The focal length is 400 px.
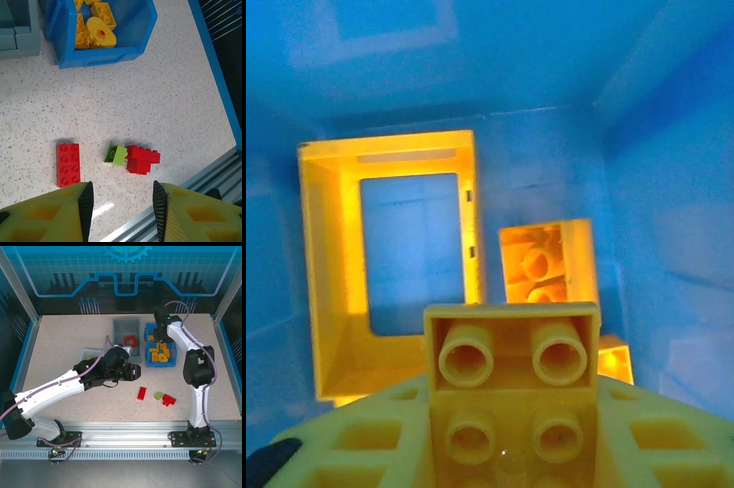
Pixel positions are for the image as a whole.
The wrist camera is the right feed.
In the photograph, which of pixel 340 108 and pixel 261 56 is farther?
pixel 340 108

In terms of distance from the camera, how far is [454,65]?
13.0 cm

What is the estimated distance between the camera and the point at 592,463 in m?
0.074

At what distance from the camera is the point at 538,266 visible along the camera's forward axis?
6.09 inches

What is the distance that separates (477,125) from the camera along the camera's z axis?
0.176 m

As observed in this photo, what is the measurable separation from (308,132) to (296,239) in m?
0.045

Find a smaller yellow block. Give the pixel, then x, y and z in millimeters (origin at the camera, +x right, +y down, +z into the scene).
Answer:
(546, 264), at (22, 8, 154)

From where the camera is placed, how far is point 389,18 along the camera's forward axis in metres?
0.103

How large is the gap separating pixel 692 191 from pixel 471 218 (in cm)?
9.1

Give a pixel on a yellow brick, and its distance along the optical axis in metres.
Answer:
(512,381), 0.070 metres

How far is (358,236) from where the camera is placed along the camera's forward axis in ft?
0.577

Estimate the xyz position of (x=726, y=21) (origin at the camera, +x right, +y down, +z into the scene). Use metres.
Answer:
(0.053, -0.050, 0.086)

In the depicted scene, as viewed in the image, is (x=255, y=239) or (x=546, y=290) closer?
(x=255, y=239)

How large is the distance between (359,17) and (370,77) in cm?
3.2

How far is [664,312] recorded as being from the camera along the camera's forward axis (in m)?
0.134

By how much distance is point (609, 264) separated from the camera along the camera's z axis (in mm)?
174

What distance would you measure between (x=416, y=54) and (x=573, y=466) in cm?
11.6

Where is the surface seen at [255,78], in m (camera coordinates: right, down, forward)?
(-0.071, -0.050, 0.124)

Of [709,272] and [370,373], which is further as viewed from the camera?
[370,373]
